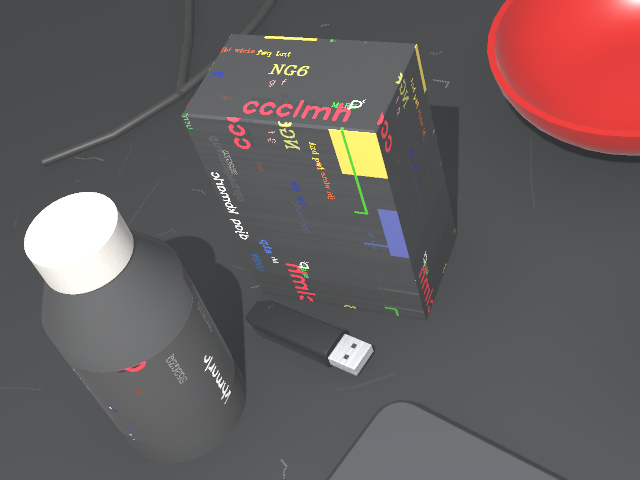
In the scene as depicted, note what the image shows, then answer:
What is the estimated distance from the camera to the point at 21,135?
509mm

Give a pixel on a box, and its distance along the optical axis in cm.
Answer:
[328,169], 32.4 cm

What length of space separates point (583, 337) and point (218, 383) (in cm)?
13.0

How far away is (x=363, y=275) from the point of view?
366 mm

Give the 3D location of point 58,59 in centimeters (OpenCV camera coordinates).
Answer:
(-14.3, -9.9, 54.5)

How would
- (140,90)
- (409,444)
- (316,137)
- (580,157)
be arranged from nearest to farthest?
(316,137) < (409,444) < (580,157) < (140,90)

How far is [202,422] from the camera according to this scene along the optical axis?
1.144 ft

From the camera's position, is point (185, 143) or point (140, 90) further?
point (140, 90)

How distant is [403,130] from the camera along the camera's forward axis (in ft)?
1.064

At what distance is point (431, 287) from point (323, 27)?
18.7cm

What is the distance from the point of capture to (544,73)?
0.436 meters

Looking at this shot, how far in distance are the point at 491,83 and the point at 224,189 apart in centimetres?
15.7

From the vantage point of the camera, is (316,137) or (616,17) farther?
(616,17)

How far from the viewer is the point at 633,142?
36.8cm

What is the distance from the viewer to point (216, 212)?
0.439 metres

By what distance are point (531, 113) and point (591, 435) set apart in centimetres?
12.6

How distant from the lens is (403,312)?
37.6cm

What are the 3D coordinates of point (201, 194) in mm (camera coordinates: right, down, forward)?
(-53, -20, 449)
